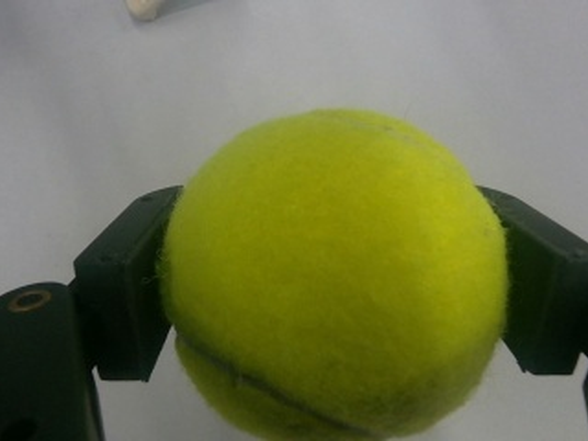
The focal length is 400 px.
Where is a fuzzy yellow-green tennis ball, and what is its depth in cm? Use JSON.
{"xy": [335, 267], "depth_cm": 6.4}
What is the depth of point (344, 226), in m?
0.065
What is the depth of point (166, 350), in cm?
18.7
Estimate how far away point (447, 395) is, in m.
0.068
